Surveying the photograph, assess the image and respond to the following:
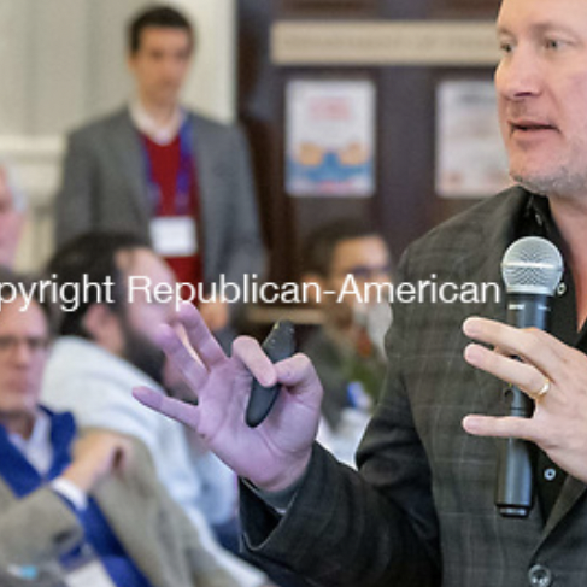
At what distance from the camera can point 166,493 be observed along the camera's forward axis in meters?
9.05

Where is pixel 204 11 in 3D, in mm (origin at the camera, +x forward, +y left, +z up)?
(15564, 340, 1076)

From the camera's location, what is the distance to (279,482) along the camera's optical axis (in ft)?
12.2

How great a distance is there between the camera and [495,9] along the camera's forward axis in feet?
51.6

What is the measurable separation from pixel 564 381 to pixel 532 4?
0.53 meters

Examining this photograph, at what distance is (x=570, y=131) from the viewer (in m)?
3.56

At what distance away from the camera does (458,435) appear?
370 cm

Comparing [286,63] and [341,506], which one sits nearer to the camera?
[341,506]

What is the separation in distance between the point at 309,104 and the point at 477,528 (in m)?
12.5

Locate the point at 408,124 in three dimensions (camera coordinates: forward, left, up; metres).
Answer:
(16.14, -0.45, 0.67)

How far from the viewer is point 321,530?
148 inches

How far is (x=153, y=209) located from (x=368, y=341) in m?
2.10

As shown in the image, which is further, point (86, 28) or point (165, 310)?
point (86, 28)

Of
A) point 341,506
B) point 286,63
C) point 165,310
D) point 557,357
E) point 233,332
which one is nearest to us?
point 557,357

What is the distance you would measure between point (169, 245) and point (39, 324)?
5.80 m

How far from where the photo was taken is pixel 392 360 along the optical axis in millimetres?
3923

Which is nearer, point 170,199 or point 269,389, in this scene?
point 269,389

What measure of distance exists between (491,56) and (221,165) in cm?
169

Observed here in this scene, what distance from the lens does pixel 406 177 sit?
1620cm

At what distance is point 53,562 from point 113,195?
656 centimetres

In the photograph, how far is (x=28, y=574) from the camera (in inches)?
301

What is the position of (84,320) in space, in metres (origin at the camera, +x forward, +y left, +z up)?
(10.41, 0.53, -0.07)

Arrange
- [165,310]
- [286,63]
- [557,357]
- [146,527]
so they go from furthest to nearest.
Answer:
[286,63]
[165,310]
[146,527]
[557,357]
